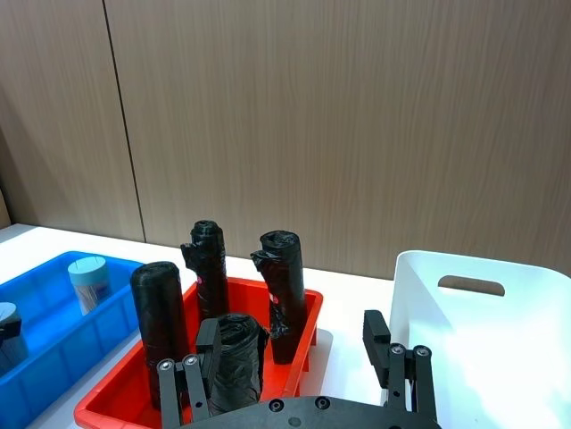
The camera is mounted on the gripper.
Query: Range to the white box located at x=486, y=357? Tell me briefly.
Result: Maybe 43.6 centimeters.
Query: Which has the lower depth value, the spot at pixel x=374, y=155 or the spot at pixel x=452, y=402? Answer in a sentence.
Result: It looks like the spot at pixel x=452, y=402 is nearer.
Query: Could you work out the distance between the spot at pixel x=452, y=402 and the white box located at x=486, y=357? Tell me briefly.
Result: Roughly 9.1 centimeters in a straight line.
